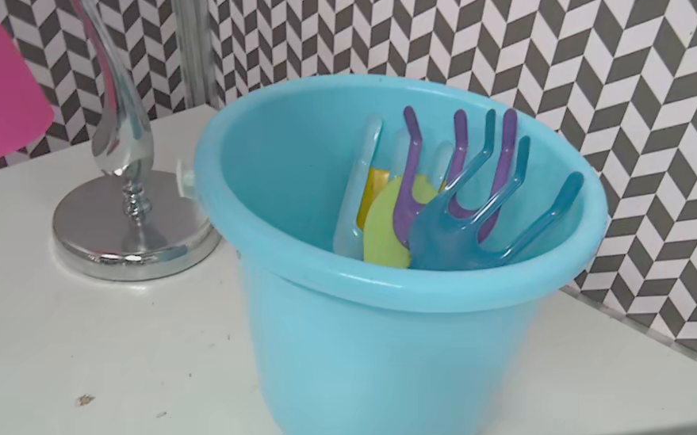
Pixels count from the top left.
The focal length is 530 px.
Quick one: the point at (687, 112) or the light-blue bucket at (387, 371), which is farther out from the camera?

point at (687, 112)

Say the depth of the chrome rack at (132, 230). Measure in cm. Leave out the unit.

47.9

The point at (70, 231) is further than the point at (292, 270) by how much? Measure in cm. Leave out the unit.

25.7

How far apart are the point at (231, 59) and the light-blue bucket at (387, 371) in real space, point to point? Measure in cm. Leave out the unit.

56.3

